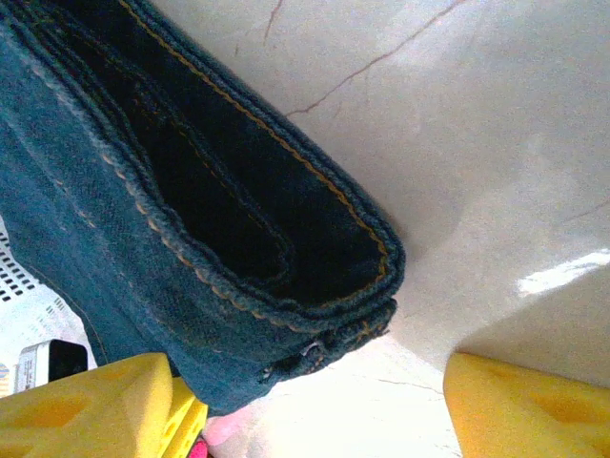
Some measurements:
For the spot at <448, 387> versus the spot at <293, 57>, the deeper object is the spot at <448, 387>.
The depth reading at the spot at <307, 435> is 0.20 m.
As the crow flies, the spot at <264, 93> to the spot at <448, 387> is 0.08 m.
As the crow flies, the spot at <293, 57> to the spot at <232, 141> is 0.03 m.
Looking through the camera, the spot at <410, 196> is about 0.07 m away.
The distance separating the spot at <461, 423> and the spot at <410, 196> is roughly 0.05 m.
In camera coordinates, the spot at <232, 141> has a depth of 0.09 m.
